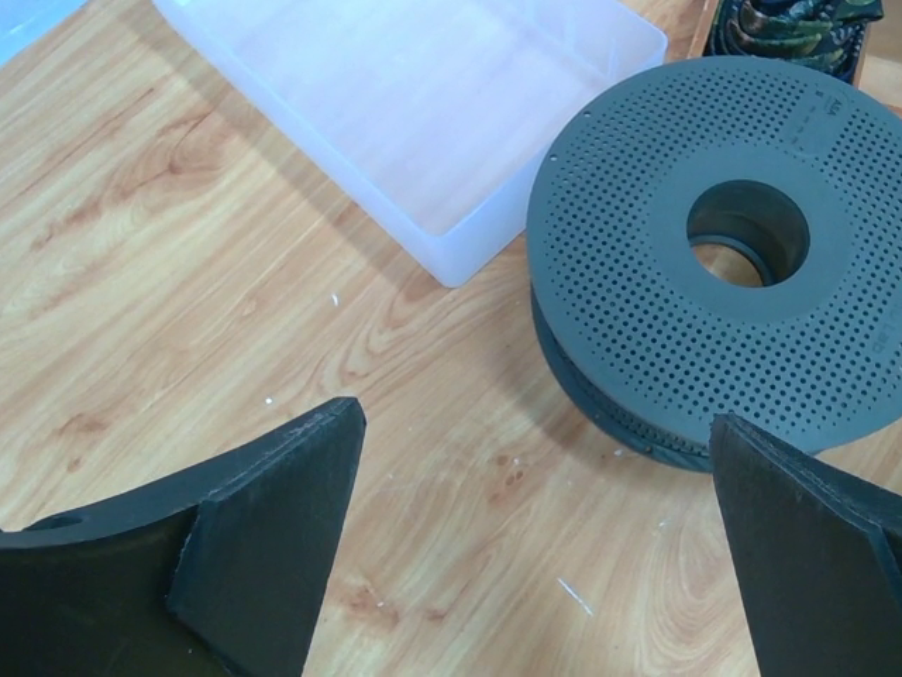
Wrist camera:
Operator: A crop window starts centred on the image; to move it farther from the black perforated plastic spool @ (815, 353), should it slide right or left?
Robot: Left.
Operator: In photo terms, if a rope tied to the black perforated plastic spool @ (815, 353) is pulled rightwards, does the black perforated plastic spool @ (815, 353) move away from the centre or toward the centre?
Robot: Away from the centre.
